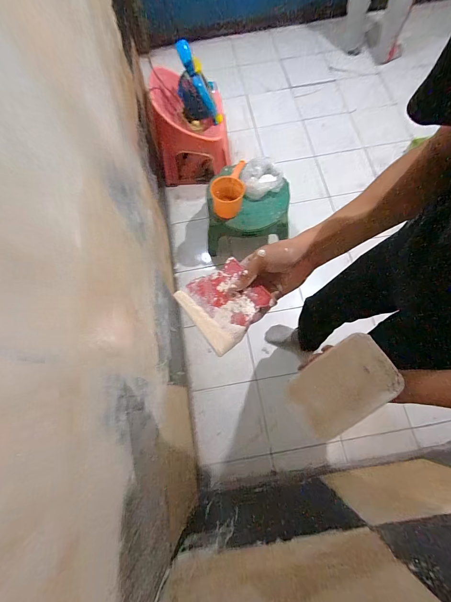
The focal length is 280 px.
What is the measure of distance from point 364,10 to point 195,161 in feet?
5.895

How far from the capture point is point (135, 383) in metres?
0.604

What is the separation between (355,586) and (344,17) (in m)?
2.920

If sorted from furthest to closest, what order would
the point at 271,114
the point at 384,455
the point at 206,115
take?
1. the point at 271,114
2. the point at 206,115
3. the point at 384,455

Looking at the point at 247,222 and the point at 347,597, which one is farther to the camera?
the point at 247,222

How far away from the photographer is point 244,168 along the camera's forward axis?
1210mm

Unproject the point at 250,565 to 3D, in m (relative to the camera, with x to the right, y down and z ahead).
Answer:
(0.050, 0.533, 0.563)

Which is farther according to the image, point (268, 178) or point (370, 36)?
point (370, 36)

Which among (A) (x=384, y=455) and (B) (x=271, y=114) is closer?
(A) (x=384, y=455)

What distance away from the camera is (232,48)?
1.807 m

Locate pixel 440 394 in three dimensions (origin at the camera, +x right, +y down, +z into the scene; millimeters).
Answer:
(335, 146, 434)

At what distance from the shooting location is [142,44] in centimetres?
139.5

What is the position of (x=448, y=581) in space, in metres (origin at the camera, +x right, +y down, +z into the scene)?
(0.353, 0.443, 0.441)

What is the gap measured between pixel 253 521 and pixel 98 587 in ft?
1.612

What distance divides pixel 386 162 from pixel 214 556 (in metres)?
1.807

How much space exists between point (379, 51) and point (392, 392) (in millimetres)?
2332

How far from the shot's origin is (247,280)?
1.262 feet

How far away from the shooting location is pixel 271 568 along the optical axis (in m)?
0.540

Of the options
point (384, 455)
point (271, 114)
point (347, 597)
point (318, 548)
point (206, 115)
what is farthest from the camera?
point (271, 114)

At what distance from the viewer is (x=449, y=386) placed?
43.0cm

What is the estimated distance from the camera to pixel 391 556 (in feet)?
1.679

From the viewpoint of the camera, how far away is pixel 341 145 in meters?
1.887

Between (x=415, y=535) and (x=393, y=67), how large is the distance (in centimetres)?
243.4
